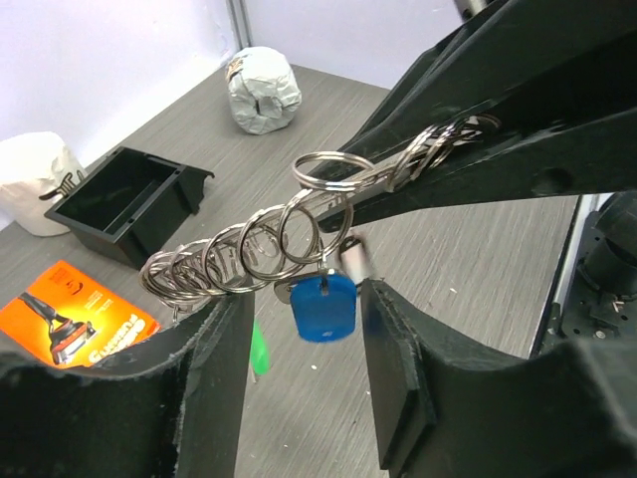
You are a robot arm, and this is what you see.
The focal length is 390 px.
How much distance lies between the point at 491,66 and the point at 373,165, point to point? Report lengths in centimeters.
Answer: 4.3 cm
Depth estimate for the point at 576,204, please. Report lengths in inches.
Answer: Roughly 21.0 in from the viewpoint.
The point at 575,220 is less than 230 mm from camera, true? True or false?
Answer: false
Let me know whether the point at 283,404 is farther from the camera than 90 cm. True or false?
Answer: false
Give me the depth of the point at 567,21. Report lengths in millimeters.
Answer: Maybe 85 mm.
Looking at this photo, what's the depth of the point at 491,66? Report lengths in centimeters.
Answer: Close to 9.9 cm.
